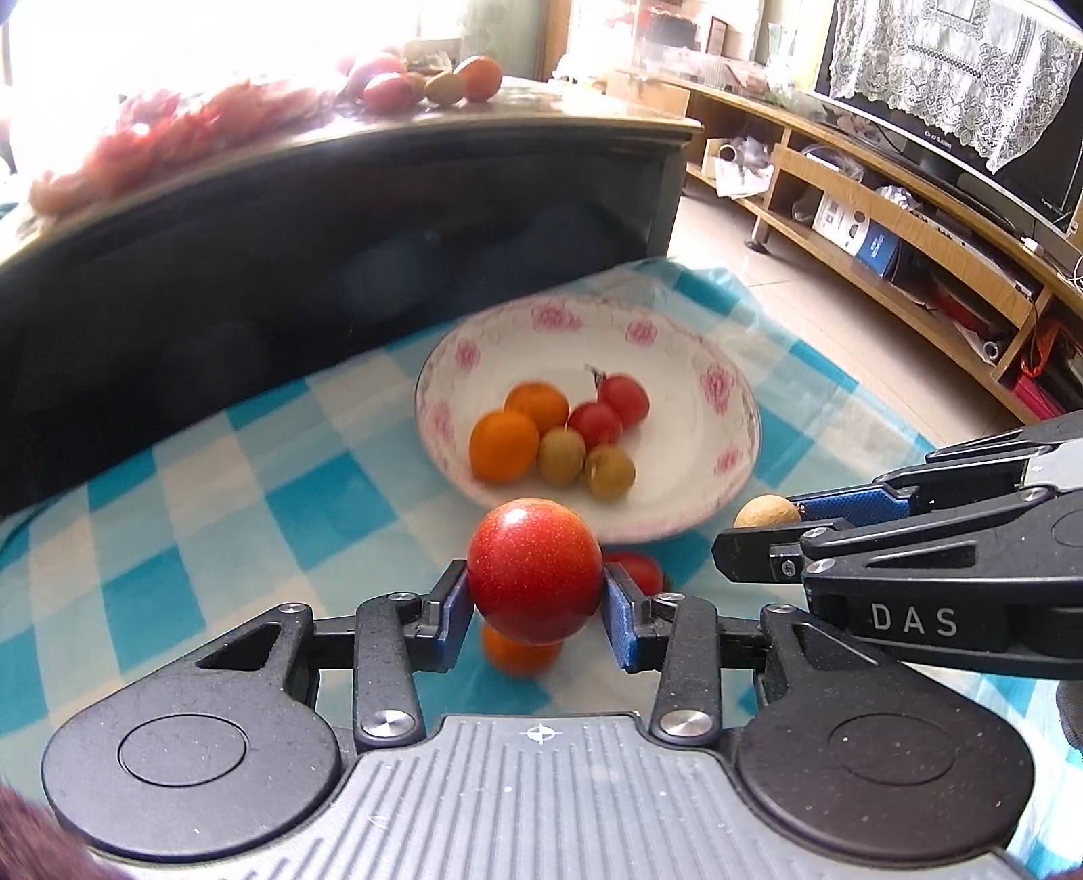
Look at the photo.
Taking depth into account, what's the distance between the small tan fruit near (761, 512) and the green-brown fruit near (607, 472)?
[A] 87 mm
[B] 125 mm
[A] 87 mm
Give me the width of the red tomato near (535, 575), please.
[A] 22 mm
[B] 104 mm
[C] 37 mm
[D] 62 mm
[C] 37 mm
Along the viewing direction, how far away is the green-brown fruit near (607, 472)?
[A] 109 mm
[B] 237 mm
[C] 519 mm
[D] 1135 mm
[B] 237 mm
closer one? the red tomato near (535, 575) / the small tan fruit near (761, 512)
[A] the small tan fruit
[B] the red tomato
[B] the red tomato
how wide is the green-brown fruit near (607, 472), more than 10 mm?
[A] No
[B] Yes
[B] Yes
